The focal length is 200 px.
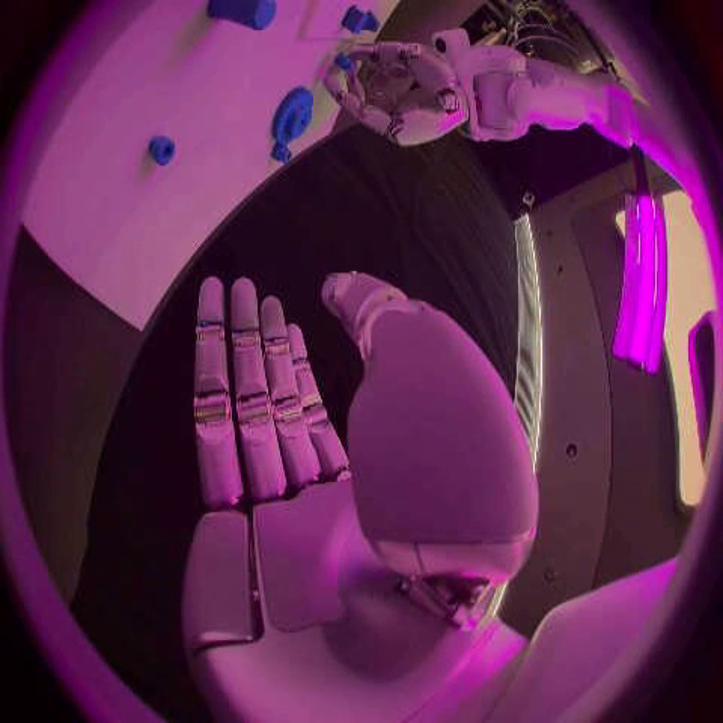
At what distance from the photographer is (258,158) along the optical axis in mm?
174

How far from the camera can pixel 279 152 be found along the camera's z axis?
0.188 metres

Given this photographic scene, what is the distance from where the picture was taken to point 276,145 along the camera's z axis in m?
0.179

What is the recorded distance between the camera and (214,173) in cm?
12.9

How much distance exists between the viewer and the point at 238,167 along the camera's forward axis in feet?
0.511
